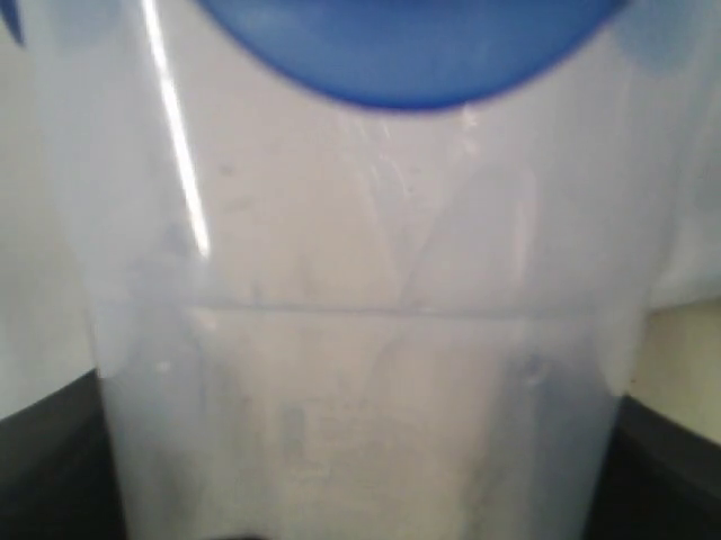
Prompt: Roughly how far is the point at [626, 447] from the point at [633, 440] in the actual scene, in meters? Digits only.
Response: 0.002

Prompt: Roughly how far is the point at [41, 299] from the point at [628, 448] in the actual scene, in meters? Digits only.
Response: 0.359

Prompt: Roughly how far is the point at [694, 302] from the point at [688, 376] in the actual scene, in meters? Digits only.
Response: 0.022

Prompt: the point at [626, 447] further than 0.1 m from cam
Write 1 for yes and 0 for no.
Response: 0

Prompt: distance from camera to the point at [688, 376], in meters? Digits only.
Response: 0.147

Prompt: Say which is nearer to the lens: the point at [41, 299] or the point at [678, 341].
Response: point at [678, 341]

